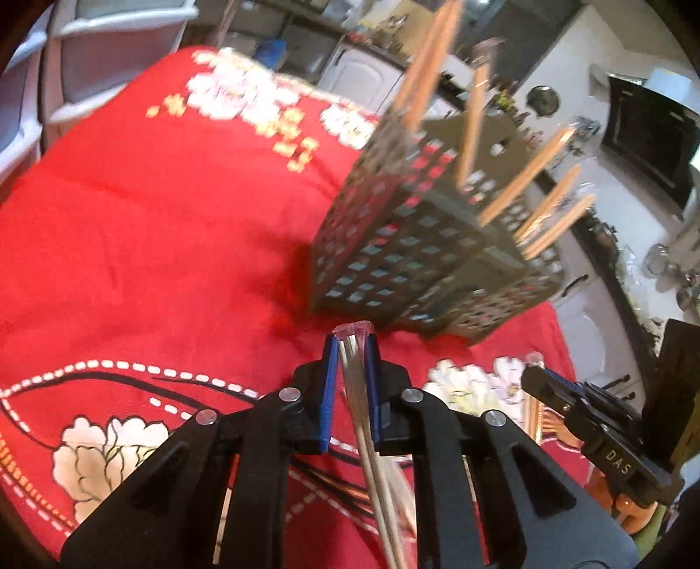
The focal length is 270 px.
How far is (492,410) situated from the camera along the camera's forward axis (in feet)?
0.22

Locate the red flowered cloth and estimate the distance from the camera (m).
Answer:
(153, 245), 0.136 m

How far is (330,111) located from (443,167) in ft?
0.93

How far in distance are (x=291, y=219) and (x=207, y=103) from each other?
215 millimetres

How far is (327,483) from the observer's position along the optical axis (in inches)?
4.41

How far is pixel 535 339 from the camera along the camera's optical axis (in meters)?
0.31

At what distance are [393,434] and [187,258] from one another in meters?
0.15

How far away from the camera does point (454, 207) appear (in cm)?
11.4

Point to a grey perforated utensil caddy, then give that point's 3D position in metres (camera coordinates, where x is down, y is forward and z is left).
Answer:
(419, 245), at (-0.017, 0.132, -0.035)

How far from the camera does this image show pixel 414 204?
0.11 metres

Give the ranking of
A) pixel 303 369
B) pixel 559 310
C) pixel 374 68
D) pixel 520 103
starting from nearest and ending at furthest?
pixel 303 369 → pixel 559 310 → pixel 374 68 → pixel 520 103

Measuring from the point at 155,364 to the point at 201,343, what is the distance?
0.03 meters

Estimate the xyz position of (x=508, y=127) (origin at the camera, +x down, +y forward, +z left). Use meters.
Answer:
(-0.106, 0.142, -0.111)

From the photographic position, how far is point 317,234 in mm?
201

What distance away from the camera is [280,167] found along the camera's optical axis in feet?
0.79

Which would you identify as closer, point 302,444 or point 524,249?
point 302,444

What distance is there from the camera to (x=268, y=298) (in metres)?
0.16

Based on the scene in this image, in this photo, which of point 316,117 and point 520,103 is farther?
point 520,103

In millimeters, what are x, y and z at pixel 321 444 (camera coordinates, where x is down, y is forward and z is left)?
(45, 64, 8)
